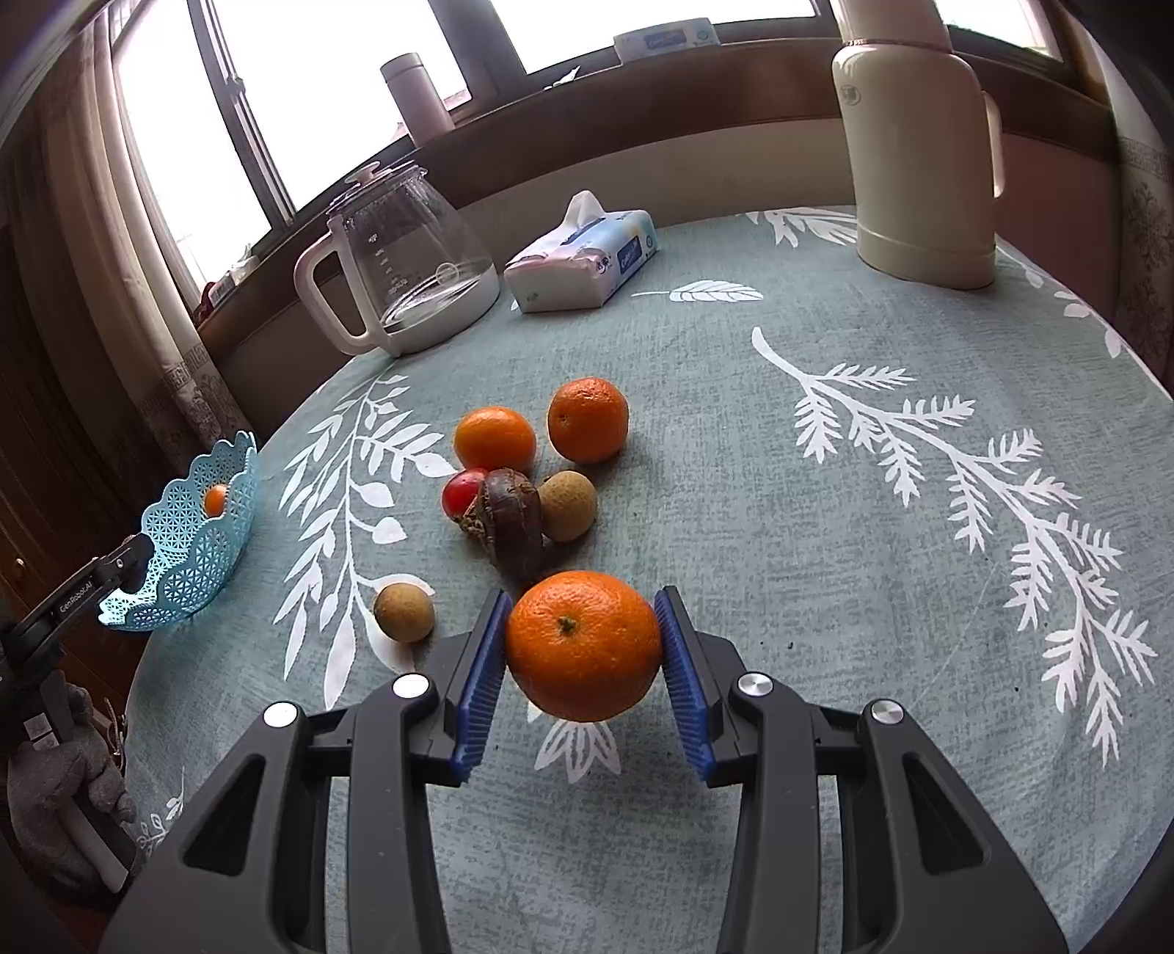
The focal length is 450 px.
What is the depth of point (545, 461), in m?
0.23
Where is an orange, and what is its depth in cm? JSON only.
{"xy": [583, 644], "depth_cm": 9.5}
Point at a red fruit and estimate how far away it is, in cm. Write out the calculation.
Pixel: (464, 490)
Opposite edges: (446, 513), (474, 469)
Size in pixels = sqrt((474 - 446)^2 + (513 - 469)^2) = 52 px
Actual size ≈ 2.4 cm
Distance = focal length * actual size / size in pixels = 450 * 2.4 / 52 = 20.8 cm
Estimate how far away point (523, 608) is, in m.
0.11
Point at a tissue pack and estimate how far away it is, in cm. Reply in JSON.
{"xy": [580, 259], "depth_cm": 32.0}
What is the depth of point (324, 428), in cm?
36.3
